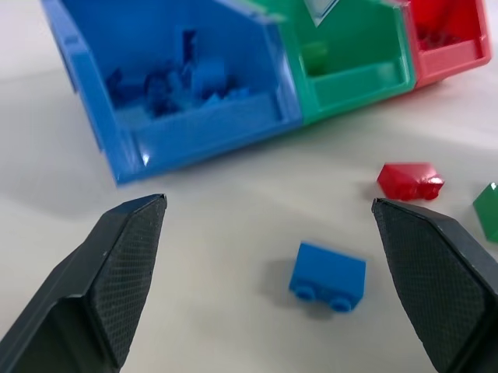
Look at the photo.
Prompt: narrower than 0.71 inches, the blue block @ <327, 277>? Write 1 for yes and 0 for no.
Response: 0

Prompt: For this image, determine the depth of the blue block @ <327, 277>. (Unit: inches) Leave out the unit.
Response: 5.3

